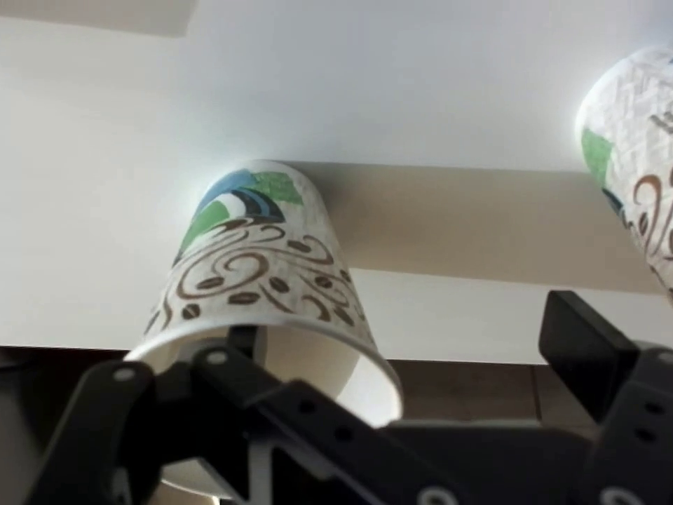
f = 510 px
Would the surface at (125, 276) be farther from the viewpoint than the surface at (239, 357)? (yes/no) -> yes
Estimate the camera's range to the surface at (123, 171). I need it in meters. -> Estimated at 0.220 m.
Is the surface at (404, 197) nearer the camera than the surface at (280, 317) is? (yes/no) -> no
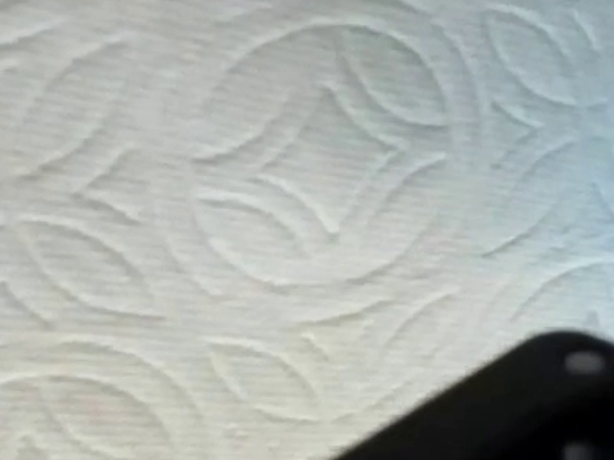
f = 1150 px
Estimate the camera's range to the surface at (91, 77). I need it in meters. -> Estimated at 0.179 m.
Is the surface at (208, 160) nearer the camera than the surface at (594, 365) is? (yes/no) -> no
